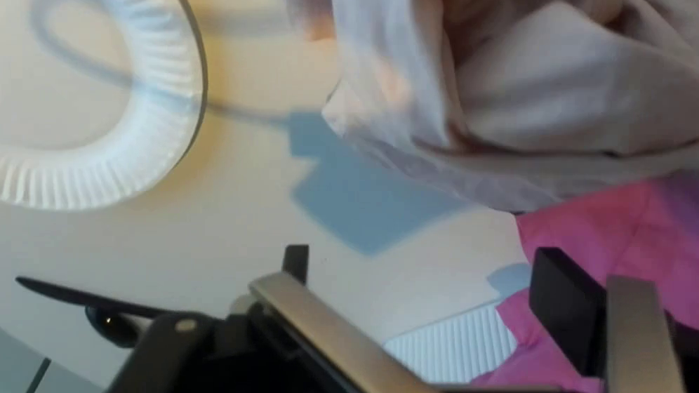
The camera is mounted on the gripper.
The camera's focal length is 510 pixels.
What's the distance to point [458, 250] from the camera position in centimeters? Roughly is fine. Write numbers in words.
Thirty-nine centimetres
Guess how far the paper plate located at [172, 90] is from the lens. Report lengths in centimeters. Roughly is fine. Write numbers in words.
Thirty centimetres
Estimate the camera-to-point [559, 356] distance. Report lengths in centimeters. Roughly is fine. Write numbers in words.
Thirty-one centimetres
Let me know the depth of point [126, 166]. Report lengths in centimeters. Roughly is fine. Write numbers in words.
Thirty-three centimetres
